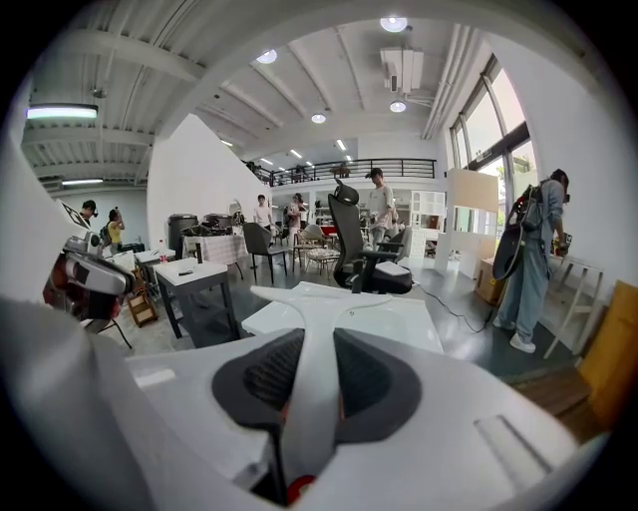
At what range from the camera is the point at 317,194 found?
5.968 m

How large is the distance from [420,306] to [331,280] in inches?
64.29

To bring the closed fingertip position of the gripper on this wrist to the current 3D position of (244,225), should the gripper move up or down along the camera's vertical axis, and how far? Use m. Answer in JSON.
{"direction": "up", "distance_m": 0.432}

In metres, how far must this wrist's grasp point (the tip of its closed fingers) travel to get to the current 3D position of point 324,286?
0.665

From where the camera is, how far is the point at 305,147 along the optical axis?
5.673 metres

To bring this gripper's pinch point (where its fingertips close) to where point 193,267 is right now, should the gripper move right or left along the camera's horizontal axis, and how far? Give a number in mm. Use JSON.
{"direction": "left", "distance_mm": 1030}

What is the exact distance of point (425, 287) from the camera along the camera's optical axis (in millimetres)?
1945

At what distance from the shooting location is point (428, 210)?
12.197 feet

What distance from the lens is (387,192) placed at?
6.591 feet

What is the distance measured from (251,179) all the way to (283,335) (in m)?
5.589

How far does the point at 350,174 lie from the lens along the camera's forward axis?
5770mm

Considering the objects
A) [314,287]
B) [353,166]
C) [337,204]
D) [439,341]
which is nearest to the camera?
[439,341]

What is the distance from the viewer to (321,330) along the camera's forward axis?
0.104 m

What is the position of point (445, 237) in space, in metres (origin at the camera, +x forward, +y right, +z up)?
(2.386, 2.371, 0.332)

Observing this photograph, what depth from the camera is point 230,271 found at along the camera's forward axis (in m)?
2.479

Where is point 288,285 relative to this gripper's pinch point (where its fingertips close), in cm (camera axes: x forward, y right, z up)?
(187.0, -41.7, -36.8)

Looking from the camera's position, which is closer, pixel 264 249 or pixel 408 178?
pixel 264 249

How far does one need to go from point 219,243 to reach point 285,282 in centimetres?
101.8

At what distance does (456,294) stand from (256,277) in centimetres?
292.1

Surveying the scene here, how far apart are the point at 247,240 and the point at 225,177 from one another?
9.840 ft

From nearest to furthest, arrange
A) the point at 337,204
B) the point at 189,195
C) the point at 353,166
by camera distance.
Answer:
1. the point at 337,204
2. the point at 189,195
3. the point at 353,166

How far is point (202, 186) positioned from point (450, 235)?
526.5 cm

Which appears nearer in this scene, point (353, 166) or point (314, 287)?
point (314, 287)

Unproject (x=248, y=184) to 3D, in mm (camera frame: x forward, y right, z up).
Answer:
(4391, -2324, 2288)

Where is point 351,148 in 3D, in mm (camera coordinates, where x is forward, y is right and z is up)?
(5557, 1315, 4491)

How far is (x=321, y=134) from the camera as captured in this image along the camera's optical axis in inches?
205.98

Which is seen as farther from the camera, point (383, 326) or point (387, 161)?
point (387, 161)
